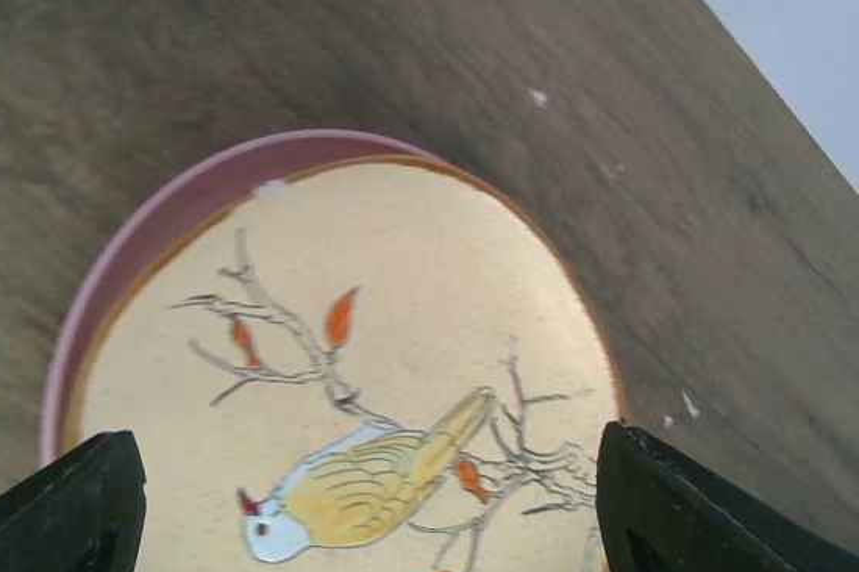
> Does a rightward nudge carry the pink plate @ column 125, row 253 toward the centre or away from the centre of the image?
toward the centre
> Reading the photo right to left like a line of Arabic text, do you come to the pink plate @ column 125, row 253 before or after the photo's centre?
after
